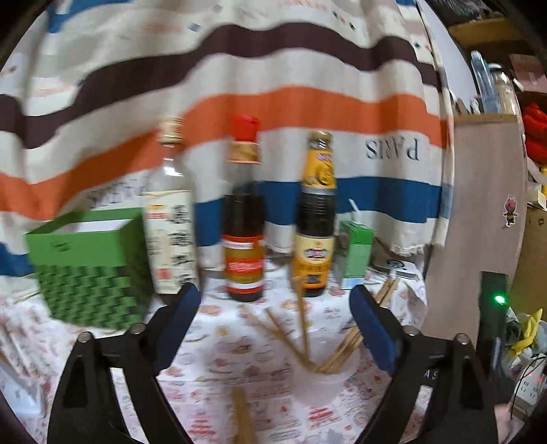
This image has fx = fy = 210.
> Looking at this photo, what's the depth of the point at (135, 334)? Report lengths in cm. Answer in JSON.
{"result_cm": 6.7}
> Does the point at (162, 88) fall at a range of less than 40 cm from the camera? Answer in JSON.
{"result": true}
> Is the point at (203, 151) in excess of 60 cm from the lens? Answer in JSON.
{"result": false}
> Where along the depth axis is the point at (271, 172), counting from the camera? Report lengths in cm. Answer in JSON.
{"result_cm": 30.3}
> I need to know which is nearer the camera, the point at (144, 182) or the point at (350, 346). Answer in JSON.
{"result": "point at (350, 346)"}
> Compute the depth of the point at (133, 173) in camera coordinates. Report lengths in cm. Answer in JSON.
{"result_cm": 28.5}
